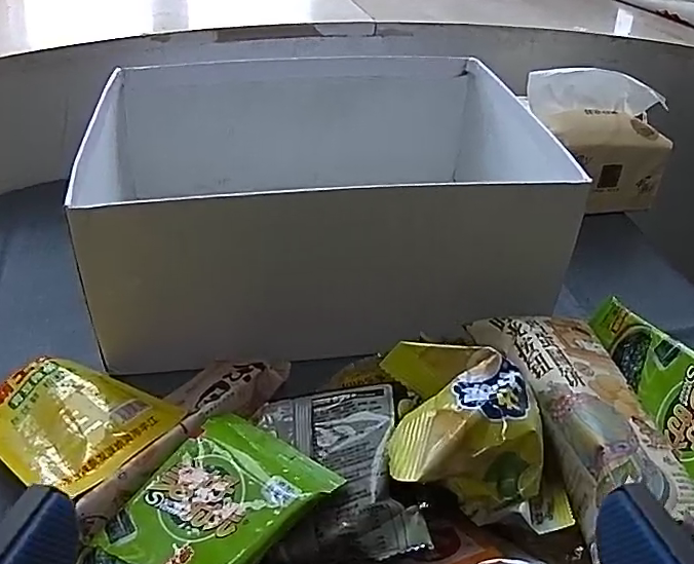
- how far away is the surface at column 583, row 13 from the camera in this shot
In centimetres, please.
= 65.9
- Let me know the depth of the surface at column 415, row 501. In centimetres, please.
= 25.5
- Is the surface at column 172, row 267 nearer to the point the photo was taken from than the surface at column 49, row 49?
= yes
- Tell me the distance between the surface at column 415, row 501 and the surface at column 32, row 190. In centimetres, please.
= 46.0
- I need to know which is nearer the camera, the surface at column 556, row 536 or the surface at column 32, row 190.
= surface at column 556, row 536
